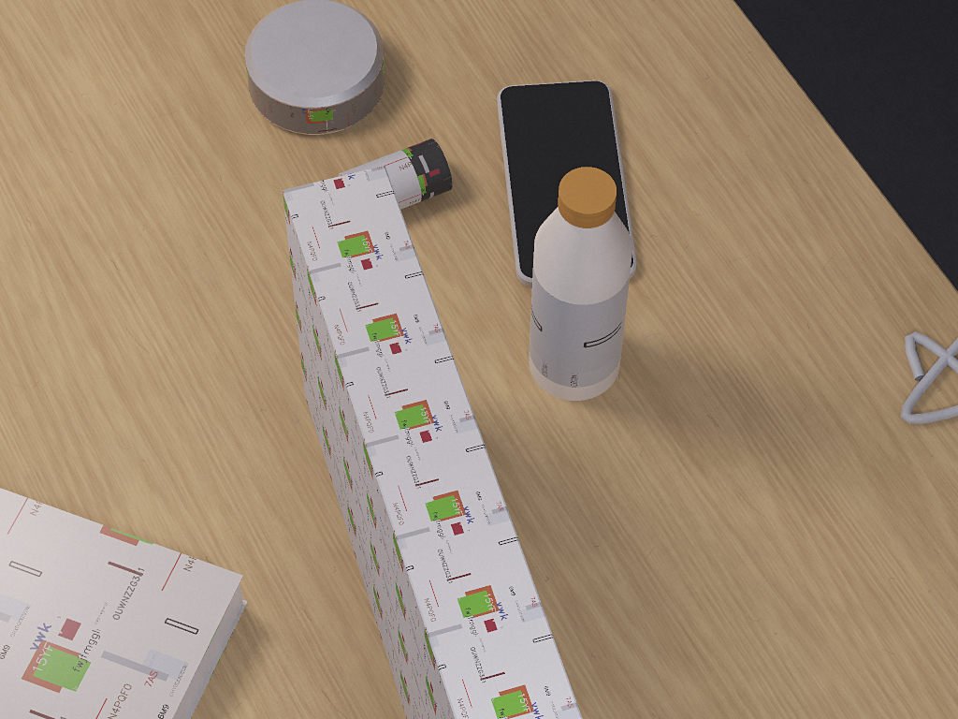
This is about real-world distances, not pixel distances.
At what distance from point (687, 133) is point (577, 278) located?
238mm

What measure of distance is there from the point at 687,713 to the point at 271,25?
500mm

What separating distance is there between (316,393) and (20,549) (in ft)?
0.585

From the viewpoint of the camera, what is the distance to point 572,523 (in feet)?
4.264

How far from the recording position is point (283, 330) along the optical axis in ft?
4.479

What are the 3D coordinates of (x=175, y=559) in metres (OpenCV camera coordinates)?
(-0.162, 0.106, 1.250)

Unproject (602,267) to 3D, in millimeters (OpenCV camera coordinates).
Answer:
(65, -49, 1237)

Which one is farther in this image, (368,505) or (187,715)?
(187,715)

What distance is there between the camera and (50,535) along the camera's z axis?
1257 millimetres

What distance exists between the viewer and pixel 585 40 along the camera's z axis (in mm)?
1481

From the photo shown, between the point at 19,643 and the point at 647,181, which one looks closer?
the point at 19,643

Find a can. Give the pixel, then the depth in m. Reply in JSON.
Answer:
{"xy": [315, 66], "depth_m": 1.424}

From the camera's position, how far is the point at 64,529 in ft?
4.132

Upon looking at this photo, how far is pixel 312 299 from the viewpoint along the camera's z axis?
1.166 meters

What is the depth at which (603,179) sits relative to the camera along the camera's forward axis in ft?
3.991

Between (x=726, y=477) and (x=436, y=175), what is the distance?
9.92 inches

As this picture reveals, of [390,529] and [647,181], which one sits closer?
[390,529]

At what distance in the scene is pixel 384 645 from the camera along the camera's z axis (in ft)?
4.122
